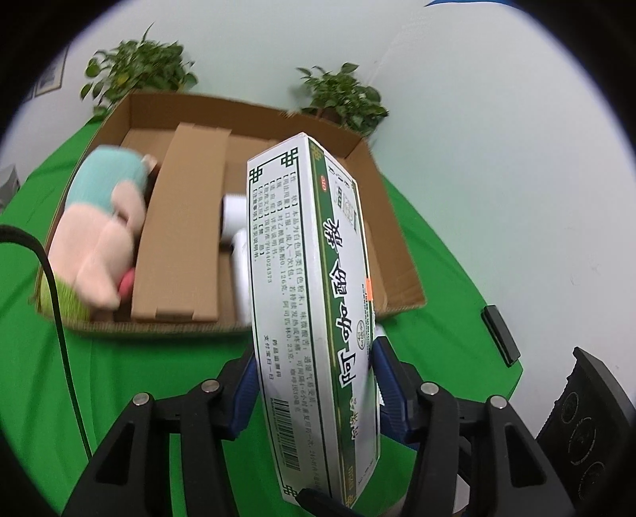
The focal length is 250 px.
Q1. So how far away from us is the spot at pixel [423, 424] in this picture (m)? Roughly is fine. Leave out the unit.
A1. 0.07

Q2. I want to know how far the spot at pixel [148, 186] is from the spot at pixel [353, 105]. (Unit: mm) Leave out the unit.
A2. 969

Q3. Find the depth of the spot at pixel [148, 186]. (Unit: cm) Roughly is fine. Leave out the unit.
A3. 21

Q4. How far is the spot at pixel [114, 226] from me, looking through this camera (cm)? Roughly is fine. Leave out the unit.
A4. 15

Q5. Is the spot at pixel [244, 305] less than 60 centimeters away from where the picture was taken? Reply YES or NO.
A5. YES

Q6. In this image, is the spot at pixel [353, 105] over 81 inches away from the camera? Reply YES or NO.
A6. NO

